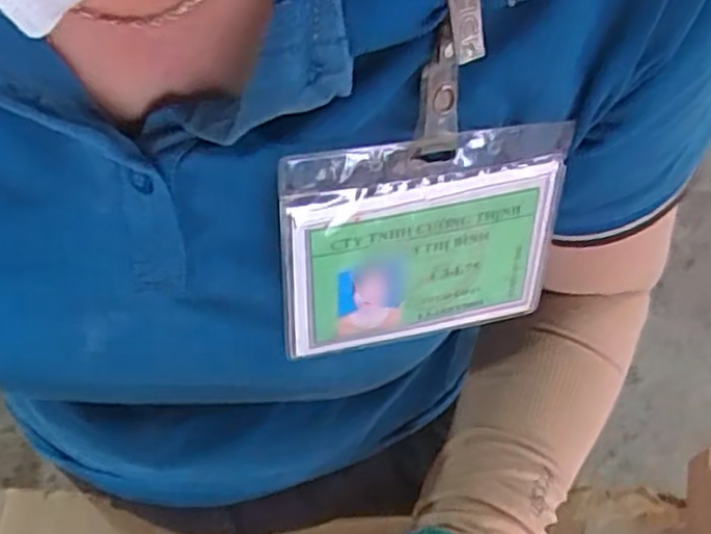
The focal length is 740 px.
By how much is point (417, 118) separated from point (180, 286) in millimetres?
104

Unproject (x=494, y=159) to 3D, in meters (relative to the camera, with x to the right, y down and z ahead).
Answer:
(0.046, -0.036, 0.247)

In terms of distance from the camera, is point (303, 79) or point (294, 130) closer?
point (303, 79)

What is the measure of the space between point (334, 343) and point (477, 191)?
0.246 ft

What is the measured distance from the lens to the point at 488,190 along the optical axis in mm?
253

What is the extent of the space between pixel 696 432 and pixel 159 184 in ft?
4.940

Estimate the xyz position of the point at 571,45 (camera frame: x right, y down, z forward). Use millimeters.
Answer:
(66, -68, 227)

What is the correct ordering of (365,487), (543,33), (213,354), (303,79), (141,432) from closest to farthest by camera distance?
(303,79)
(543,33)
(213,354)
(141,432)
(365,487)

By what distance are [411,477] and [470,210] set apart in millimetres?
288

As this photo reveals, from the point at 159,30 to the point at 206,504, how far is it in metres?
0.293

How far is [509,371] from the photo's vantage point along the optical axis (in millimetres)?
343

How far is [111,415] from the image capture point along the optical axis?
0.349 meters

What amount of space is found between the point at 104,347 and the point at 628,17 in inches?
8.13

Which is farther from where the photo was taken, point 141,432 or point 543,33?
point 141,432

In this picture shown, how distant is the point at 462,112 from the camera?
0.762 feet

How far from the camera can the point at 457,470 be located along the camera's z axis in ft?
1.015

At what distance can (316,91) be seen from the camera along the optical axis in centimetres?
19.9

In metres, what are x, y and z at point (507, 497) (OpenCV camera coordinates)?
(0.059, 0.090, 0.290)

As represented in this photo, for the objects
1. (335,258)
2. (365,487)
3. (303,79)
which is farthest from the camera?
(365,487)

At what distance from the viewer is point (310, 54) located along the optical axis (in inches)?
7.82

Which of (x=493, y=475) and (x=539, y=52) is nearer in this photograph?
(x=539, y=52)

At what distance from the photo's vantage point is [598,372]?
348 mm

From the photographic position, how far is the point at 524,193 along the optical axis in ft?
0.853
